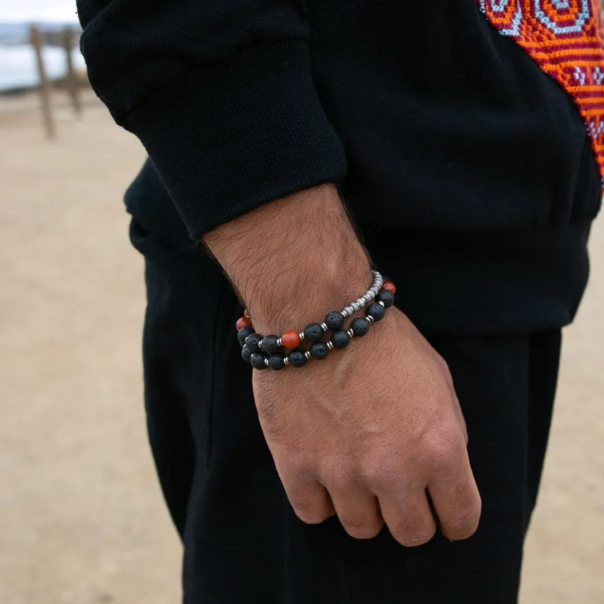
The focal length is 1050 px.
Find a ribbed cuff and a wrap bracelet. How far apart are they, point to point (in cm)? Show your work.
Ribbed cuff: pixel (240, 135), depth ≈ 47.6 cm
Wrap bracelet: pixel (315, 331), depth ≈ 48.2 cm
Offset across the image ≈ 9.5 cm
Depth offset = 48.2 - 47.6 = 0.6 cm
Distance = √(offset across the image² + depth offset²) = √(9.5² + 0.6²) = 9.5 cm
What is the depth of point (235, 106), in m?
0.475
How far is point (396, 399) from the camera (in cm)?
49.3
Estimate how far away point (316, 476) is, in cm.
50.5
